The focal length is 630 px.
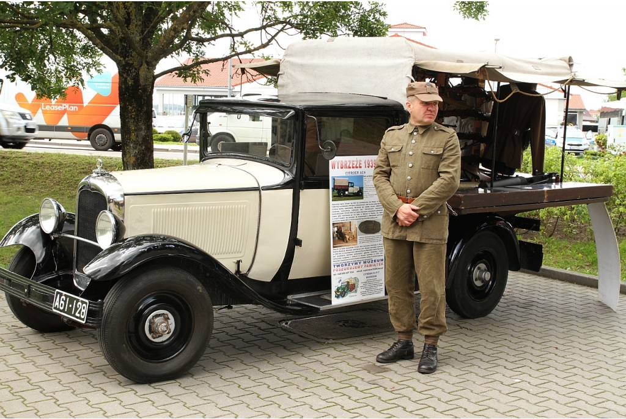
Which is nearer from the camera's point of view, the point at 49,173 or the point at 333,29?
the point at 333,29

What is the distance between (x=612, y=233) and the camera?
6.59 metres

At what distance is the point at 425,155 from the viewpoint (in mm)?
4633

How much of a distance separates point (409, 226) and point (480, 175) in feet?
7.36

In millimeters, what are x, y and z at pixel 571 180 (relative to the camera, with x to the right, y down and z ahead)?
(3710, -421, 9000)

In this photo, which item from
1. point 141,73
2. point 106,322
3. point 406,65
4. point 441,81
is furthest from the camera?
point 141,73

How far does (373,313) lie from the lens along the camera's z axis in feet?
20.2

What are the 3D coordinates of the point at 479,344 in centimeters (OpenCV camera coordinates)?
(142, 115, 532)

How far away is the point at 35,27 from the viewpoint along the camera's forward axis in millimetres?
8234

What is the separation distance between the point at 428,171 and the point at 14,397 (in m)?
3.18

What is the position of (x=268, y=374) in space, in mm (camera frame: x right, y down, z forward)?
(-324, 1184, 4512)

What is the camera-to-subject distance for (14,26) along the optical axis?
8.47 meters

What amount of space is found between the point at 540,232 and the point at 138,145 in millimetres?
6002

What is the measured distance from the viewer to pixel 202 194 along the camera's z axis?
465 cm

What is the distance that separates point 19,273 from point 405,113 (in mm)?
3514

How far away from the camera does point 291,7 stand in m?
9.66

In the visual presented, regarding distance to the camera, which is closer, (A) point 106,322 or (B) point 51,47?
(A) point 106,322

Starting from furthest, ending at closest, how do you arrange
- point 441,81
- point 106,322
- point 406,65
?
1. point 441,81
2. point 406,65
3. point 106,322

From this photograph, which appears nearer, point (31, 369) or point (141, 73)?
point (31, 369)

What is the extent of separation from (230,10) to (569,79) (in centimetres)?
631

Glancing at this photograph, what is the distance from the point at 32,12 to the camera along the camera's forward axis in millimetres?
8148

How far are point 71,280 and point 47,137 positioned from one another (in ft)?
62.3

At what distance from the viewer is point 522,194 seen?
5766 millimetres
